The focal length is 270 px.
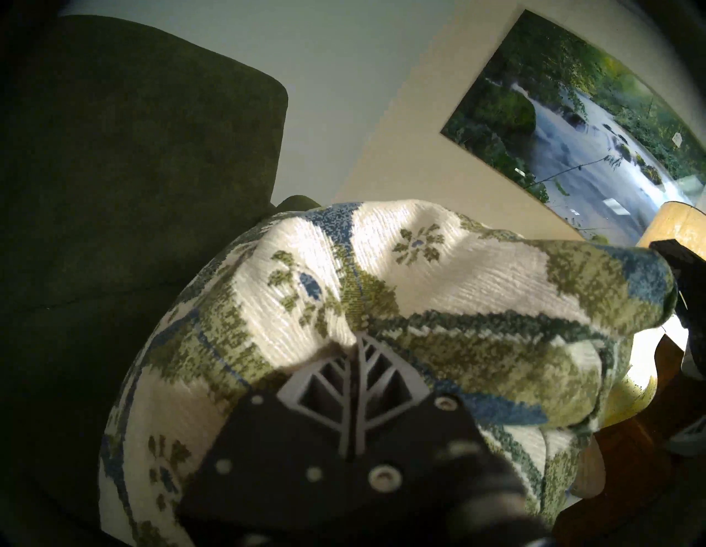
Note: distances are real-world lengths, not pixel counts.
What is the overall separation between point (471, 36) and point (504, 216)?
920 mm

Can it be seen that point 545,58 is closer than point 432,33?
Yes

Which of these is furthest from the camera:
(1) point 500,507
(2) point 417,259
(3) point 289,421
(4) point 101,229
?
(4) point 101,229

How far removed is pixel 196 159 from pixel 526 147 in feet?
4.299

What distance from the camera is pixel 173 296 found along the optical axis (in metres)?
0.473

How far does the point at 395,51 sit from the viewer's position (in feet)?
3.631

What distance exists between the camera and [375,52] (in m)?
1.036

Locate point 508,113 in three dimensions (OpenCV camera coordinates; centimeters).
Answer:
(72.3, -74.6, 111.2)

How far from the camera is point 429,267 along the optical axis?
0.137m

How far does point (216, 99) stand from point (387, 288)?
0.497 m

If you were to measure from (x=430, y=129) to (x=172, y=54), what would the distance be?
1.251 meters

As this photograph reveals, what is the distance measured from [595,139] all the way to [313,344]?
149.2 cm

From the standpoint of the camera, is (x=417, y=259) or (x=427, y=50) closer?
(x=417, y=259)

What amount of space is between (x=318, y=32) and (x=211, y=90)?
658mm

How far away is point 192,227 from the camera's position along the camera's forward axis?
1.513ft

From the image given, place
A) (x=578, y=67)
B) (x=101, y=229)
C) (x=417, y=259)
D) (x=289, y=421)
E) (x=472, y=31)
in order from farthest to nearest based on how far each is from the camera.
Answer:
1. (x=472, y=31)
2. (x=578, y=67)
3. (x=101, y=229)
4. (x=417, y=259)
5. (x=289, y=421)

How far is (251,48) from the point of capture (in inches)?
27.43

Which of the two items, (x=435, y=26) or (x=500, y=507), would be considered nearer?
(x=500, y=507)

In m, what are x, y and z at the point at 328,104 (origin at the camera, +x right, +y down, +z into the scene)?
(-0.104, -0.727, 1.084)

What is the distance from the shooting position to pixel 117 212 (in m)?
0.345

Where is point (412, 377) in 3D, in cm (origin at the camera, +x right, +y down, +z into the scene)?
(2.1, 3.5, 9.1)

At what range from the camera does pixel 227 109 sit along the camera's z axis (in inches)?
17.58

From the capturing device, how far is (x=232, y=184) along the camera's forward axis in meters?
0.504
